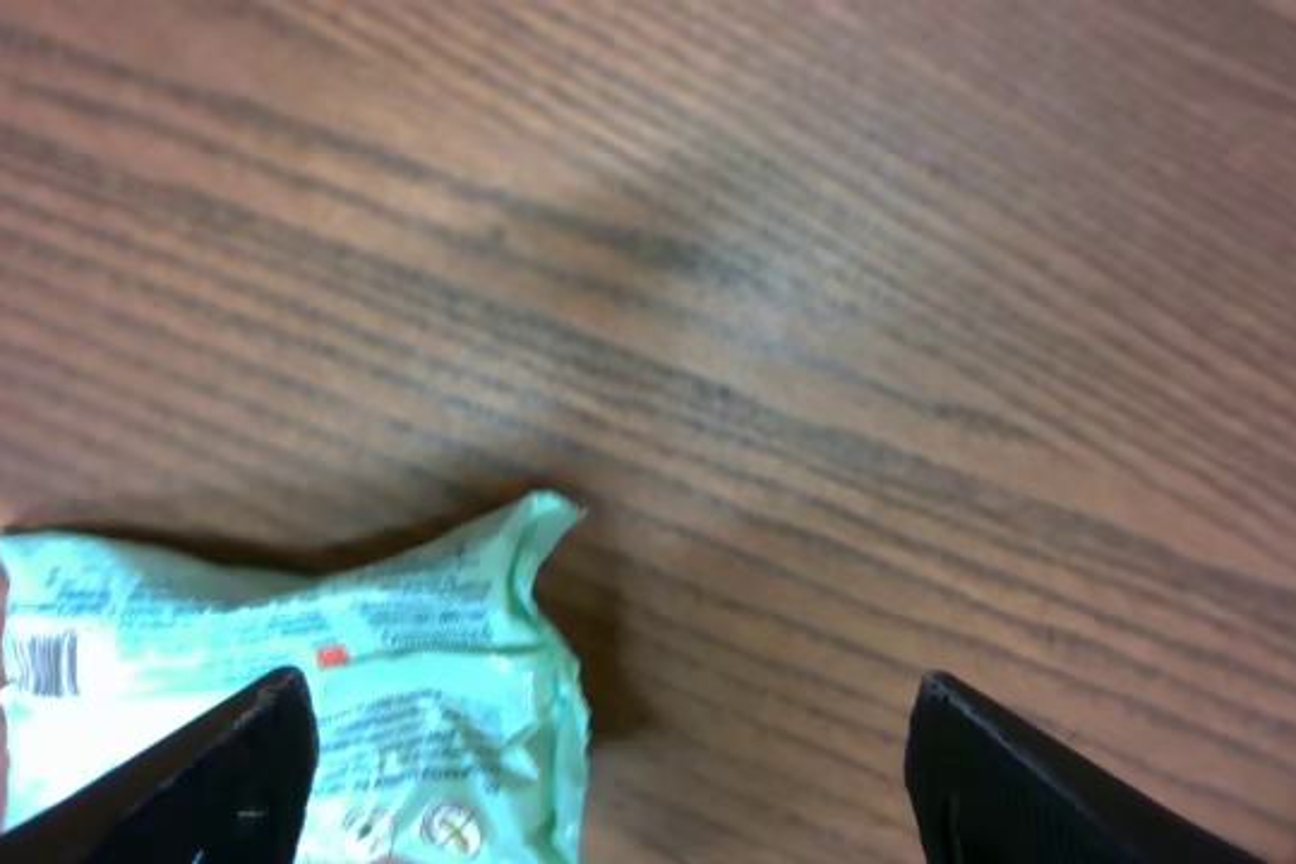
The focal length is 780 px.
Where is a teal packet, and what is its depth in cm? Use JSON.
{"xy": [147, 627], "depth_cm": 15.2}
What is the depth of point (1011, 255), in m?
0.16
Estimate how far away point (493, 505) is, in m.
0.17
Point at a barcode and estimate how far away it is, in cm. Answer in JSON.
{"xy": [42, 670], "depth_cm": 15.4}
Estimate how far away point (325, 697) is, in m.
0.15
